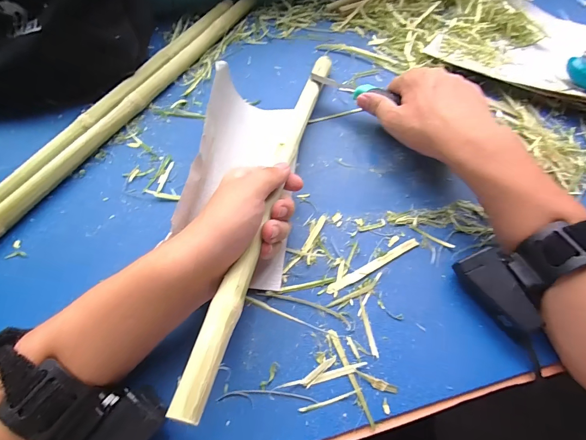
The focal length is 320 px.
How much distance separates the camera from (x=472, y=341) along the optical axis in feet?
0.92

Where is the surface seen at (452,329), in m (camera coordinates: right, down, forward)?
(0.135, 0.092, 0.285)

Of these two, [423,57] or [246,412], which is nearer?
[246,412]

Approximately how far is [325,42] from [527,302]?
1.367ft

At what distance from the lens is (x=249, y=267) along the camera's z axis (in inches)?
9.72

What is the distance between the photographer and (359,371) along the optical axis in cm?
26.3

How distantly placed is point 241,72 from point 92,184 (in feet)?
0.79

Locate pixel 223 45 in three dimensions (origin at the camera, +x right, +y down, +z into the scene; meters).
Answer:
(-0.103, -0.255, 0.463)

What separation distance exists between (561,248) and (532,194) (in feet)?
0.15

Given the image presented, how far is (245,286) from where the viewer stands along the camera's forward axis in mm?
240

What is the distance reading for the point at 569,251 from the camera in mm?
250

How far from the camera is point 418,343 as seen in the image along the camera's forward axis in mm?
278

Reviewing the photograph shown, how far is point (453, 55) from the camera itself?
46.3 centimetres

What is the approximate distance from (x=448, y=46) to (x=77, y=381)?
569 mm

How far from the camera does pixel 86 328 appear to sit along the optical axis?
0.19 m

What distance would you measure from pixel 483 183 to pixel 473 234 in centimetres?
6.5

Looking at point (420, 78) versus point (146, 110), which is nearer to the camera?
point (420, 78)

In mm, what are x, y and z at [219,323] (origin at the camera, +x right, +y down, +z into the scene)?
(-50, 69, 217)

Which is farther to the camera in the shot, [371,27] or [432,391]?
[371,27]

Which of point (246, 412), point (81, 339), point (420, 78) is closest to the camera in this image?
point (81, 339)

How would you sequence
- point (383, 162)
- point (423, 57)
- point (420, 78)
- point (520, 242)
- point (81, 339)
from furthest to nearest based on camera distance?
point (423, 57) > point (383, 162) > point (420, 78) > point (520, 242) > point (81, 339)

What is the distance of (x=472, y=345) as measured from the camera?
27.9 cm

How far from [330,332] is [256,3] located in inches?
19.64
